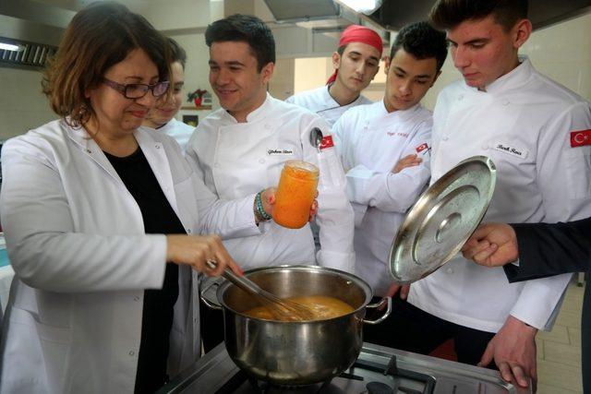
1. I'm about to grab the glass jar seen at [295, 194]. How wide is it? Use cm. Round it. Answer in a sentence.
The glass jar seen at [295, 194] is roughly 8 cm across.
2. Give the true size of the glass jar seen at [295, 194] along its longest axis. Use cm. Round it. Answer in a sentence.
The longest measurement of the glass jar seen at [295, 194] is around 15 cm.
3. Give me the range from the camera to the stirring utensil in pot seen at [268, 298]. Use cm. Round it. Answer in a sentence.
The camera is separated from the stirring utensil in pot seen at [268, 298] by 117 cm.
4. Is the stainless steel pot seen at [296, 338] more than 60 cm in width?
nope
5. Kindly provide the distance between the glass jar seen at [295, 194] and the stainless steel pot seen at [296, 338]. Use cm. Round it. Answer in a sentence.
The vector from the glass jar seen at [295, 194] to the stainless steel pot seen at [296, 338] has a length of 42 cm.
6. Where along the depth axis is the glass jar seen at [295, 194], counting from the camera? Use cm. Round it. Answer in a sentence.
The glass jar seen at [295, 194] sits 137 cm from the camera.
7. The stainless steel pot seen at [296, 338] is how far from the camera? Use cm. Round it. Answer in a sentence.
The camera sees the stainless steel pot seen at [296, 338] at a depth of 103 cm.
